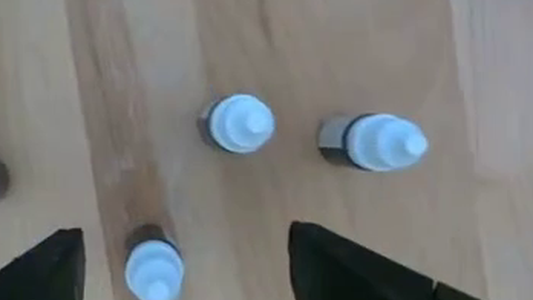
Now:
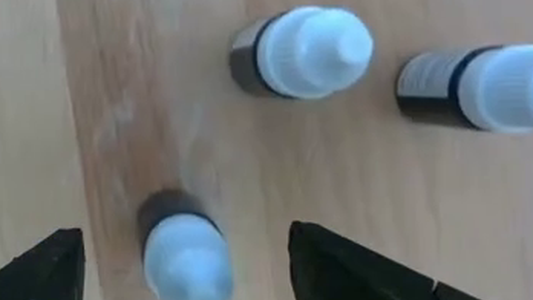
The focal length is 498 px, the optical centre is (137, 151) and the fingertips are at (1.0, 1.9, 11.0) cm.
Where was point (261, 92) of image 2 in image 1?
[217, 148]
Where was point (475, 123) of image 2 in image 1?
[359, 165]
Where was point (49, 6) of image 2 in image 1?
[73, 91]
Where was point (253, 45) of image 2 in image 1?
[207, 118]
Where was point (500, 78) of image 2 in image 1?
[365, 136]
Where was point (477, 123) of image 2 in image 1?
[360, 165]
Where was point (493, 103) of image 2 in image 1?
[364, 152]
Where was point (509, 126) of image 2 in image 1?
[377, 167]
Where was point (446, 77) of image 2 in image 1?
[340, 134]
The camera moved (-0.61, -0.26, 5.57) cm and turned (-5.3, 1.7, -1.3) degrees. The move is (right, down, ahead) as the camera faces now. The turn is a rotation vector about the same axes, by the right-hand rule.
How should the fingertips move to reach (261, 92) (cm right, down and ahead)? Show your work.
Match in image 1: (217, 148)
Lens distortion: small
Without the rotation = (217, 148) rotated by (5.3, -1.7, 1.3) degrees = (203, 104)
Shift in x = 203 - 261 = -58 px
Pixels from centre = 203 - 137 = 66 px
Depth = (focal length * move right - pixels from centre * move ahead) / shift = (498 * (-0.61) - 66 * 5.57) / (-58) = (-303.78 - 367.62) / (-58) = -671.4 / (-58) = 11.6 cm
Right of the camera = (x - centre x) * depth / focal length = (261 - 137) * 11.6 / 498 = 2.9 cm
Down from the camera = (y - centre y) * depth / focal length = (92 - 151) * 11.6 / 498 = -1.4 cm
Offset = (right, down, depth) - fingertips = (2.9, -1.4, 11.6) - (1.0, 1.9, 11.0) = (1.9, -3.3, 0.6) cm
Between the fingers? no
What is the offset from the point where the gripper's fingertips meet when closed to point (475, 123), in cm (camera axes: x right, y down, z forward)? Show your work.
Match in image 1: (359, 165)
Lens distortion: small
Without the rotation = (359, 165) rotated by (5.3, -1.7, 1.3) degrees = (342, 124)
Shift in x = 342 - 475 = -133 px
Pixels from centre = 342 - 137 = 205 px
Depth = (focal length * move right - pixels from centre * move ahead) / shift = (498 * (-0.61) - 205 * 5.57) / (-133) = (-303.78 - 1141.85) / (-133) = -1445.63 / (-133) = 10.9 cm
Right of the camera = (x - centre x) * depth / focal length = (475 - 137) * 10.9 / 498 = 7.4 cm
Down from the camera = (y - centre y) * depth / focal length = (123 - 151) * 10.9 / 498 = -0.6 cm
Offset = (right, down, depth) - fingertips = (7.4, -0.6, 10.9) - (1.0, 1.9, 11.0) = (6.4, -2.5, -0.1) cm
Between the fingers? no
